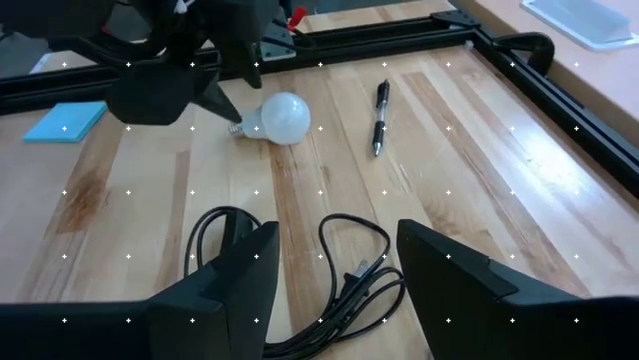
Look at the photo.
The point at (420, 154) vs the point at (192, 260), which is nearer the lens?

the point at (192, 260)

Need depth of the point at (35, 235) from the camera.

around 31.8 centimetres

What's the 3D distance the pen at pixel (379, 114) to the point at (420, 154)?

around 7.6 centimetres

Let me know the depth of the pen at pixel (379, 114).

around 39.8 centimetres

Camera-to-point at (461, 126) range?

around 38.3 centimetres

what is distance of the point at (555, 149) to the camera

around 35.1 centimetres

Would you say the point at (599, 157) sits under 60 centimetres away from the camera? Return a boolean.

true

